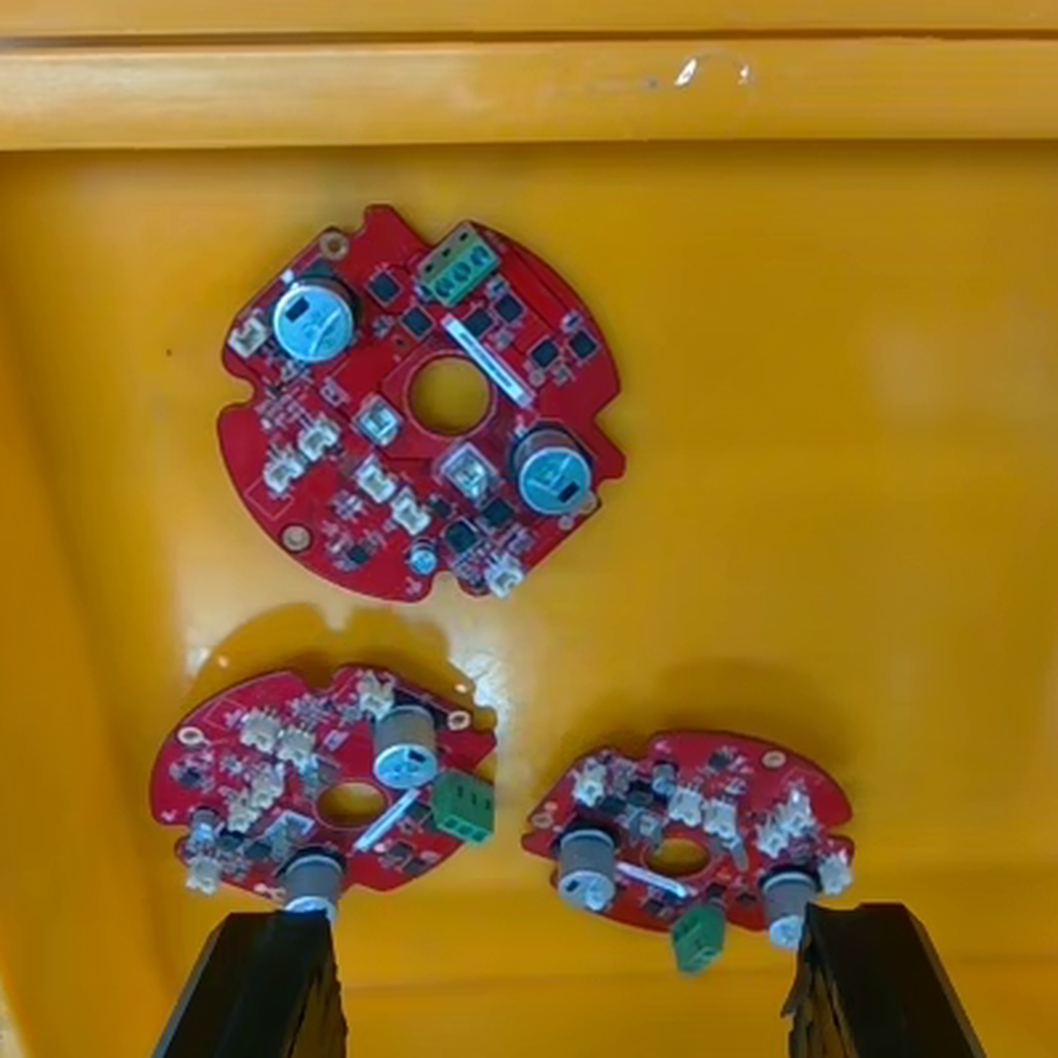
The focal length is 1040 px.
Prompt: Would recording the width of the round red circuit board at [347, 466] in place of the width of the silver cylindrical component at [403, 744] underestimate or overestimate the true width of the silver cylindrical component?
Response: Overestimate

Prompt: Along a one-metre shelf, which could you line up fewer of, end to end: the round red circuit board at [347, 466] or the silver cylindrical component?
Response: The round red circuit board

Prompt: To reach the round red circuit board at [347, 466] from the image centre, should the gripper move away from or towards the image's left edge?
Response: Towards

